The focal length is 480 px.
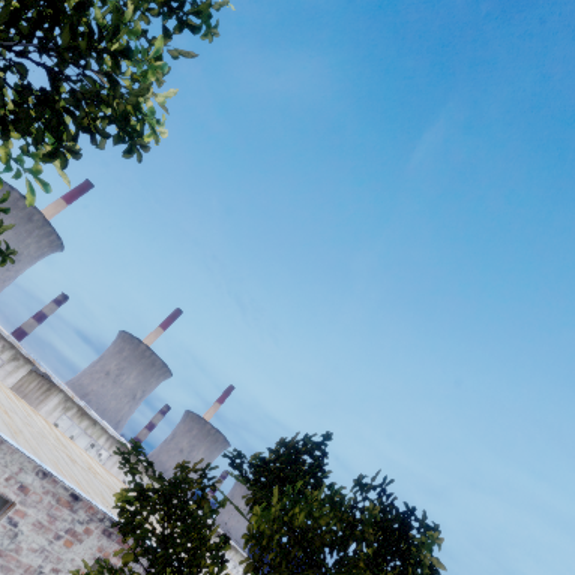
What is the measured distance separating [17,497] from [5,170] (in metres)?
7.68

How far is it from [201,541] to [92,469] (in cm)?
856

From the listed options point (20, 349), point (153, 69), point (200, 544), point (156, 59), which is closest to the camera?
point (153, 69)

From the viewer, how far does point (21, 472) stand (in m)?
9.44

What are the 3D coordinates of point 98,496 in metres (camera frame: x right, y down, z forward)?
(-4.38, 4.91, 11.58)

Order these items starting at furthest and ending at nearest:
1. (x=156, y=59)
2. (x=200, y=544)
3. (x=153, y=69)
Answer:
(x=200, y=544)
(x=156, y=59)
(x=153, y=69)

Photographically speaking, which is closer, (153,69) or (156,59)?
(153,69)

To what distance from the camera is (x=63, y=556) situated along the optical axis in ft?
34.0

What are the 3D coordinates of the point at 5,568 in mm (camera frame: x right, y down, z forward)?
(-5323, 5364, 9519)

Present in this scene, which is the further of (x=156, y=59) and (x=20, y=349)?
(x=20, y=349)

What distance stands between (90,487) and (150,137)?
9871 mm

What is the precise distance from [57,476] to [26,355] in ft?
78.4

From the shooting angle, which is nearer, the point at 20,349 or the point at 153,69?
the point at 153,69

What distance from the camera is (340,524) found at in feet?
24.0

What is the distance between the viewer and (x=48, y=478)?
388 inches

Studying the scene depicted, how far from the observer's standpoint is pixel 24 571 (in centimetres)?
981

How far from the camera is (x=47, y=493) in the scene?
32.4ft

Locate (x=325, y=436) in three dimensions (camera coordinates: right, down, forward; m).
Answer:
(0.69, 2.59, 8.29)

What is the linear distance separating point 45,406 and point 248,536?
2979 cm

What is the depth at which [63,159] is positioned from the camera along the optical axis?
4252 mm

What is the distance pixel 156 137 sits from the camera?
16.0 ft

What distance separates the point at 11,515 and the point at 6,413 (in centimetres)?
245

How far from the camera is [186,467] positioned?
8.52 m
